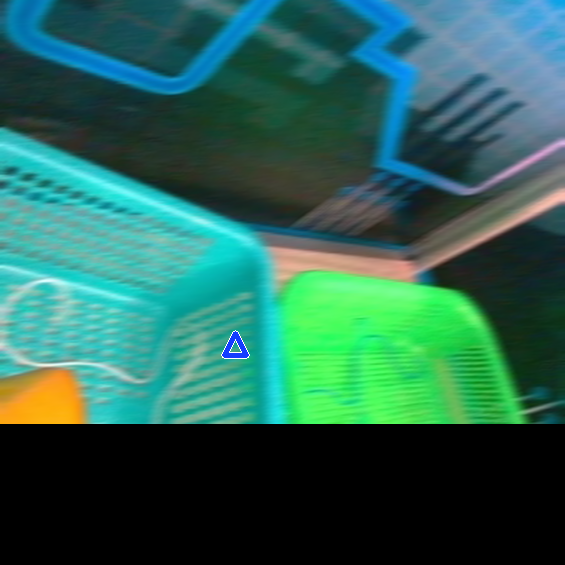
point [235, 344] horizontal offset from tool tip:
0.086 meters to the left
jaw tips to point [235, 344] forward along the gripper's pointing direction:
0.252 meters
